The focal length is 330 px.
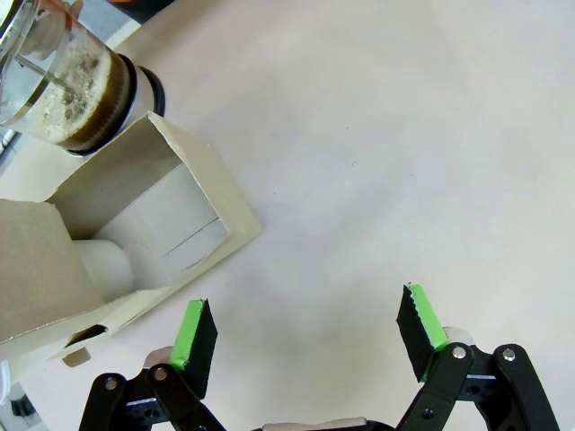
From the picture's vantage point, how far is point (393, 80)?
0.768 ft

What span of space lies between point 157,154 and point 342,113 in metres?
0.141

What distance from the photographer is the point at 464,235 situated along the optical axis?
8.69 inches

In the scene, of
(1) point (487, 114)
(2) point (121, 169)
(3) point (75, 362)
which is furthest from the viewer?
(3) point (75, 362)

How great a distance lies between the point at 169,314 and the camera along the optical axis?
0.812ft

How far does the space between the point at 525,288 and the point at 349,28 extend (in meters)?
0.262

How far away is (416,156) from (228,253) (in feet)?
0.516

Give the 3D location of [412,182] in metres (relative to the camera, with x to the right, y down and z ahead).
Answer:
(0.093, -0.028, 0.228)

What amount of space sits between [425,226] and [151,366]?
20.2 centimetres

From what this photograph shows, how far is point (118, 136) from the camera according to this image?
16.2 centimetres

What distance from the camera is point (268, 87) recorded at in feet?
0.810

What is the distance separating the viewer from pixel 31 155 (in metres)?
0.279

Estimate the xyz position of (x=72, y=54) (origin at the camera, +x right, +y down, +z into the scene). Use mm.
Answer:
(-133, -103, 151)

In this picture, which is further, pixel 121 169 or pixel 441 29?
pixel 441 29

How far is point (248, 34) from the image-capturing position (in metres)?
0.252

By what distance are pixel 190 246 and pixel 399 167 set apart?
171 mm

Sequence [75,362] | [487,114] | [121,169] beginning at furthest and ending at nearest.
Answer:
[75,362] > [487,114] > [121,169]

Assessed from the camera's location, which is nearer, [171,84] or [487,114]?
[487,114]

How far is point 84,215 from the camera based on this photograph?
0.712ft

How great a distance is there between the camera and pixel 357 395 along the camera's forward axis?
0.224m

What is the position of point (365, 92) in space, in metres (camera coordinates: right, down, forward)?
(0.061, -0.099, 0.236)

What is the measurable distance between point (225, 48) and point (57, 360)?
1.168 ft

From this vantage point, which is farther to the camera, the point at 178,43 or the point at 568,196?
the point at 178,43
